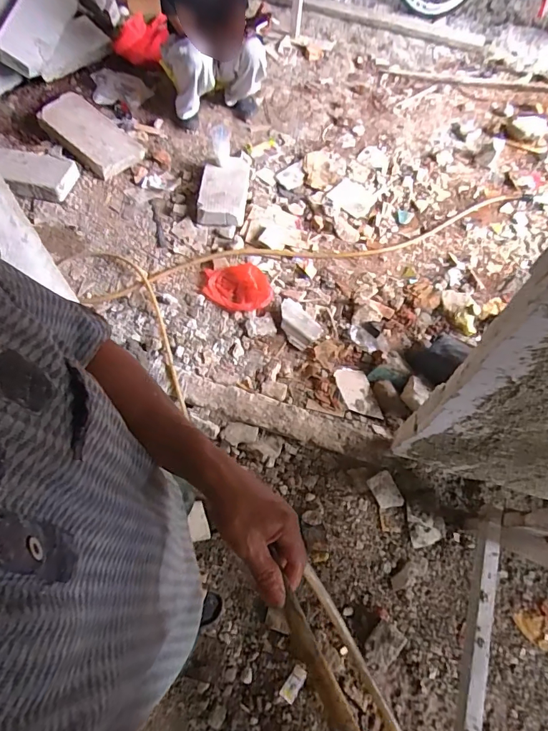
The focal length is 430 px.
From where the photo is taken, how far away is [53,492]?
0.258 m

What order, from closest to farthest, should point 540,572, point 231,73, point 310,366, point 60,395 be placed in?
point 60,395
point 540,572
point 310,366
point 231,73

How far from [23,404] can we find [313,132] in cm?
235.3

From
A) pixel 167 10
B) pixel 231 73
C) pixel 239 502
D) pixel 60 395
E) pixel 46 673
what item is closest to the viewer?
pixel 46 673

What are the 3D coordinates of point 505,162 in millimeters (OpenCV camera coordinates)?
(1105, -968, 2054)

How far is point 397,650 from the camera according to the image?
110.5 cm

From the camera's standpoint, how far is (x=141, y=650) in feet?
1.105

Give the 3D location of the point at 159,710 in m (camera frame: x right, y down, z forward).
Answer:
(-0.288, 0.864, 1.083)

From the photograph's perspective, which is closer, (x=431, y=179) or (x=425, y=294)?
(x=425, y=294)

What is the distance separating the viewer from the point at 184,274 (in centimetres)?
174.8

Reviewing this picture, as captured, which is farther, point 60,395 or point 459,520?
point 459,520

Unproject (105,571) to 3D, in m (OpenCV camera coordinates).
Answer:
(-0.123, 0.150, 0.315)

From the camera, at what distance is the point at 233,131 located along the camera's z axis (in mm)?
2227

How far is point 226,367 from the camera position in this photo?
5.100 feet

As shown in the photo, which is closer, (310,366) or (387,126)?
(310,366)

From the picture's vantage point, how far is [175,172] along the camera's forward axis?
2.048 m

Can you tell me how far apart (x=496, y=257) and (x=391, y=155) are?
765 millimetres

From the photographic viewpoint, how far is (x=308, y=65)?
8.035 feet

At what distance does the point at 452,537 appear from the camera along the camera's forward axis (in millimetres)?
1261

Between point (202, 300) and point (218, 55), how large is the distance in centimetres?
126.3

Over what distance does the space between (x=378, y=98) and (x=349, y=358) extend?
158.9 cm

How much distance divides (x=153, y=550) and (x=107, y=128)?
2204 millimetres

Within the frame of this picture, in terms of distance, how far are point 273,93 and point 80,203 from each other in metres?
1.213
